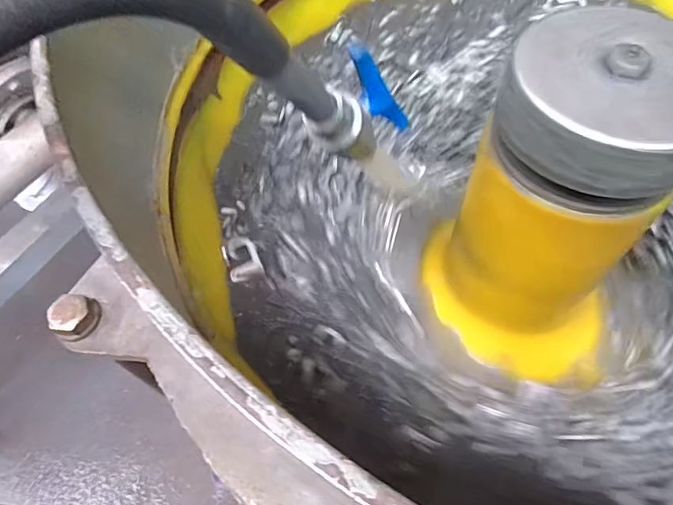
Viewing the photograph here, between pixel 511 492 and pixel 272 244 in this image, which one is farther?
pixel 272 244

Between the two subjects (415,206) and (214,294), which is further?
(415,206)

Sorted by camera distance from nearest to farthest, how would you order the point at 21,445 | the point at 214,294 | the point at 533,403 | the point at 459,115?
1. the point at 214,294
2. the point at 533,403
3. the point at 459,115
4. the point at 21,445

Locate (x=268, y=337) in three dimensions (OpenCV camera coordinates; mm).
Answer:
(-57, 71, 407)

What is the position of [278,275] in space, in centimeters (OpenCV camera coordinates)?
(-5.3, 2.1, 43.7)

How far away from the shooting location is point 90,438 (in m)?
1.446

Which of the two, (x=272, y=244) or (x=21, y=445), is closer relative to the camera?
(x=272, y=244)

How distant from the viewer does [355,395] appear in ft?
1.260

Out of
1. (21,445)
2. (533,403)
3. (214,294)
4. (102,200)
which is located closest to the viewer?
(102,200)

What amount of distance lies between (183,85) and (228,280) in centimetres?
18.0

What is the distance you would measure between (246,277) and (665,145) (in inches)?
13.01

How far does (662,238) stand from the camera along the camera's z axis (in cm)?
57.4

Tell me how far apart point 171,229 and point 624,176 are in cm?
32.2

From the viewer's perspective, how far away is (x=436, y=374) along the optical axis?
0.459 m

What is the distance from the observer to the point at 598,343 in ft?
2.113

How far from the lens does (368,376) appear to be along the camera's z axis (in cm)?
39.8

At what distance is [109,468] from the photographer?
1.383m

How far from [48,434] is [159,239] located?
57.30 inches

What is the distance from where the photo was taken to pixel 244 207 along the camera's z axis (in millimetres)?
465

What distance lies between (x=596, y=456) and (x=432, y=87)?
17.41 inches

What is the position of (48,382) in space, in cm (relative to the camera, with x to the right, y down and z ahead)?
(-89.9, 40.5, 151.9)

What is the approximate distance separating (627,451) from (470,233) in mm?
242

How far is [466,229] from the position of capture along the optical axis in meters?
0.527
